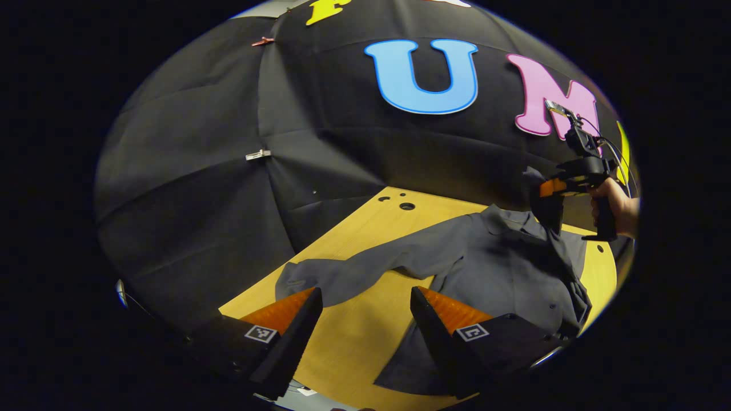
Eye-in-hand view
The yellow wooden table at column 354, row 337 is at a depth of 21.0 centimetres.
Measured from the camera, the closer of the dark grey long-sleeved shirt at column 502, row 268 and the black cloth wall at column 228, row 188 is the dark grey long-sleeved shirt.
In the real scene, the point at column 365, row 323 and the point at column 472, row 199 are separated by 56.2 centimetres, point to point.
